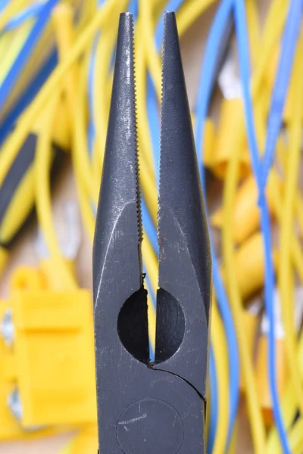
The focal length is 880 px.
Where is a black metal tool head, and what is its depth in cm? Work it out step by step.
Location: (179, 231)
Opposite edges: (167, 13), (204, 397)
Size in the image = √((204 - 167)² + (397 - 13)²) = 386 px
Actual size ≈ 6.4 cm
Depth = focal length × actual size / size in the image = 880 × 6.4 / 386 = 14.6 cm
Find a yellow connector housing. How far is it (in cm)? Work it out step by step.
Location: (54, 357)
Opposite edges: (48, 290), (60, 424)
Size in the image = √((60 - 48)² + (424 - 290)²) = 135 px
Actual size ≈ 2.9 cm
Depth = focal length × actual size / size in the image = 880 × 2.9 / 135 = 18.9 cm
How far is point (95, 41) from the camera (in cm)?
20.5
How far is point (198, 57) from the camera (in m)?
0.208
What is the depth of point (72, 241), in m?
0.204
